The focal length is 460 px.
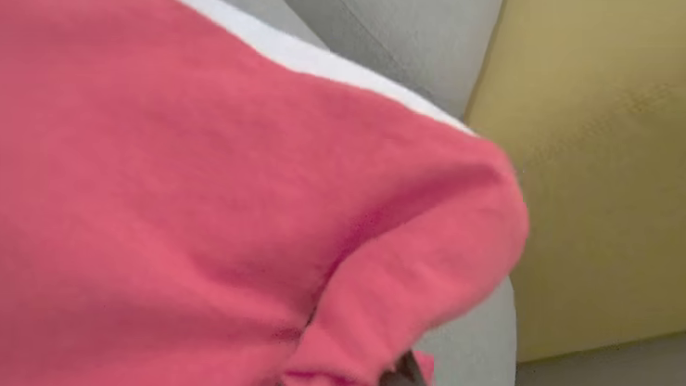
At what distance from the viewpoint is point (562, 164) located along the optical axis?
42.0 centimetres

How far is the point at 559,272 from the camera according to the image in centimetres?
47.2

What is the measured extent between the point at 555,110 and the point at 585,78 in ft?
0.128

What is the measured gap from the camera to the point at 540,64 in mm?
535

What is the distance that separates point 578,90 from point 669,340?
1.051 feet

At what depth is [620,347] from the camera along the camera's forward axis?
1.777 feet

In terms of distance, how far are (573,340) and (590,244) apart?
0.157 m

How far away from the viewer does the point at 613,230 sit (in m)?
0.423

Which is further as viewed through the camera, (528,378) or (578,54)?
(528,378)

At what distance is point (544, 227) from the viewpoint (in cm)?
44.9

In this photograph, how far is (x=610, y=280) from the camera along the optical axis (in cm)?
45.6

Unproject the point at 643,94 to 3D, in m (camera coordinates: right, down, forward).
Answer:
(0.243, -0.079, 0.383)

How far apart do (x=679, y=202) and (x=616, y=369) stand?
0.253 metres

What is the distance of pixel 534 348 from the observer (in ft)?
1.828

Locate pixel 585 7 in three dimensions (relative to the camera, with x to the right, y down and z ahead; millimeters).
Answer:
(271, -204, 547)
